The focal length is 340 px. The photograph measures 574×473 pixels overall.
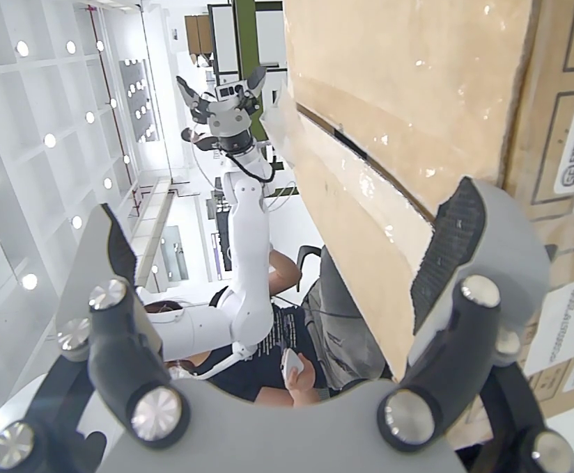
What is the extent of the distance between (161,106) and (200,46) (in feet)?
16.976

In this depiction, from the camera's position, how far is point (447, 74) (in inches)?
3.80

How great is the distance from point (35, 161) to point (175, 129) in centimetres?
242.1

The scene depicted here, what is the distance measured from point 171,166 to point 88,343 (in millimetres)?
7187

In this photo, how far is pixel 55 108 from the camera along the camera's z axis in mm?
5132

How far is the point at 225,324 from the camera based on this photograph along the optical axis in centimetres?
73.1

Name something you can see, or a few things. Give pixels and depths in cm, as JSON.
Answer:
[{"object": "box", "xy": [420, 40], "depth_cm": 10.6}]

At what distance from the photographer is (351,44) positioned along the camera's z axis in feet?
0.547

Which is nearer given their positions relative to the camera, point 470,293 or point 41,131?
point 470,293

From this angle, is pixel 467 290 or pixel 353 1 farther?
pixel 353 1

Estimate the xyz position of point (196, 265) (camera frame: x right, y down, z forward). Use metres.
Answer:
(-1.866, 0.565, 6.754)

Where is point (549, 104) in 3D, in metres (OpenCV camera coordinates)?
(0.065, -0.032, 0.074)

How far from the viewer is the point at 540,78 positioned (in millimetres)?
70

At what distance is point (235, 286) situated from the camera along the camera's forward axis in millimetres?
734

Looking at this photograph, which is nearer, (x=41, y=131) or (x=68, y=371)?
(x=68, y=371)

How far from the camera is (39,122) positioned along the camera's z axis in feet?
15.857

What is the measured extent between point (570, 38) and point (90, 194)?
7005mm

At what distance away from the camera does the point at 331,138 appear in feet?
0.771
